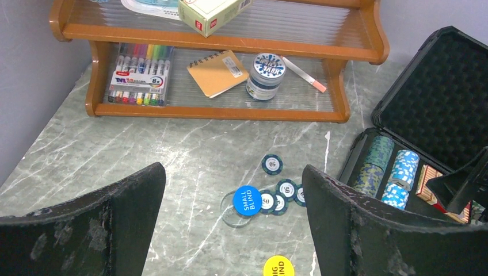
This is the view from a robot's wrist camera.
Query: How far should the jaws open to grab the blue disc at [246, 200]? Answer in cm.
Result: 4.9 cm
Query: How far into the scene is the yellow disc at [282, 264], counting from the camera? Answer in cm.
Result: 39.4 cm
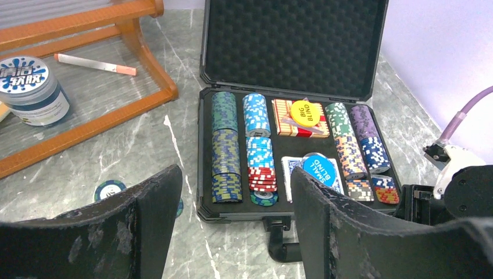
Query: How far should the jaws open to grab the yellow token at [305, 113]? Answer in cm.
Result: 4.9 cm
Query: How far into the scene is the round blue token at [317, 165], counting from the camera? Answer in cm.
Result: 36.2 cm
